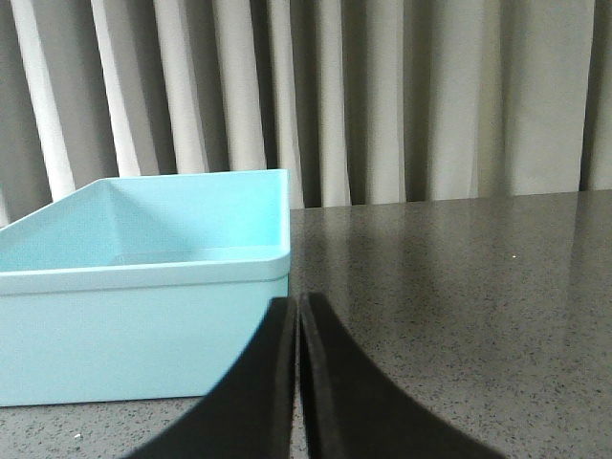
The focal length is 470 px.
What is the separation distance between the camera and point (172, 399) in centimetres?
32.5

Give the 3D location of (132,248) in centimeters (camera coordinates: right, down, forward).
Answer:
(-22.5, 5.2, 60.8)

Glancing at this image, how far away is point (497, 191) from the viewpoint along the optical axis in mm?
829

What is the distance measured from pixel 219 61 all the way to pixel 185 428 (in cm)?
76.4

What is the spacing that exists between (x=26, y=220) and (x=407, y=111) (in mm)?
578

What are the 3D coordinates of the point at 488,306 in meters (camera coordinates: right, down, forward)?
(0.166, 0.090, 0.430)

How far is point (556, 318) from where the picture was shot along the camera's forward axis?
0.40 meters

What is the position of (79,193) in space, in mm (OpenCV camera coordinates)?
(-254, -16, 529)

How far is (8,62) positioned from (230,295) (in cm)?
67.8

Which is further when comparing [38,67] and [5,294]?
[38,67]

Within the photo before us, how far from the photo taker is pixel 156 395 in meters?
0.32

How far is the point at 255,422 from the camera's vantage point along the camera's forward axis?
65 mm

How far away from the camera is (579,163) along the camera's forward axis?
2.586ft

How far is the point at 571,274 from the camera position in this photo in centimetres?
48.6

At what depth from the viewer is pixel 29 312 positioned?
0.29 metres

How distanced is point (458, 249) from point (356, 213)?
21.0 centimetres

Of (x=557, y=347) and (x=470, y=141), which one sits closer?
(x=557, y=347)

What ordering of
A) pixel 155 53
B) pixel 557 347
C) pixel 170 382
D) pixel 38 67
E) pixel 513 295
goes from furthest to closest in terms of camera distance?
pixel 155 53 > pixel 38 67 > pixel 513 295 > pixel 557 347 > pixel 170 382

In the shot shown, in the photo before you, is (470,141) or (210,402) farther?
(470,141)

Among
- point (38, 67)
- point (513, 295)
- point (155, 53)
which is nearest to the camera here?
point (513, 295)

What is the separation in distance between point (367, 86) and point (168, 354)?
0.57 meters

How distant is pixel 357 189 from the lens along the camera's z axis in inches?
32.66

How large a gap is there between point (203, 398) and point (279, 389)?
12 mm
